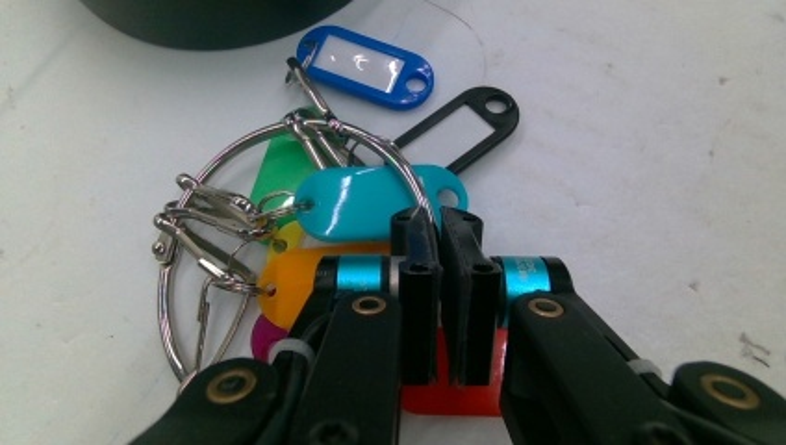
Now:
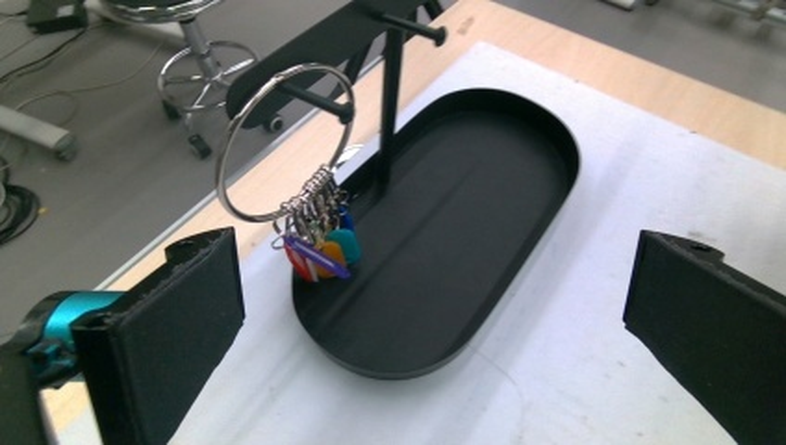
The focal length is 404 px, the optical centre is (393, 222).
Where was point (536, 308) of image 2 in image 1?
out of view
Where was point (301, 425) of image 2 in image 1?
[67, 141]
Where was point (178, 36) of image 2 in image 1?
out of view
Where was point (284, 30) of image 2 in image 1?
out of view
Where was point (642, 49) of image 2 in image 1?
out of view
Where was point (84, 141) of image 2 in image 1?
out of view
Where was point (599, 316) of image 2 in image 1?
out of view
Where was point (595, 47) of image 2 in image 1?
out of view
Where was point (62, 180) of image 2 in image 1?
out of view
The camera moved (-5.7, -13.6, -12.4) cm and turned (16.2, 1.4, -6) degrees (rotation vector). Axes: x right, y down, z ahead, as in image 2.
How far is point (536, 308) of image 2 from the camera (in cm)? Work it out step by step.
Match in image 1: out of view, so can't triangulate
Depth by eye ~ 31.0 cm
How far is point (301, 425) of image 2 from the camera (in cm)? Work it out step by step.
Match in image 1: (67, 141)
Lens distortion: small
With the camera's turn undone = (67, 141) rotated by (-16.2, -1.4, 6) degrees = (64, 222)
Parallax in x = 64 - 301 = -237 px
Pixels from centre = 64 - 393 = -329 px
Depth = (focal length * move right - pixels from centre * move ahead) / parallax = (404 * (-5.7) - (-329) * (-12.4)) / (-237) = (-2302.8 - 4079.6) / (-237) = -6382.4 / (-237) = 26.9 cm
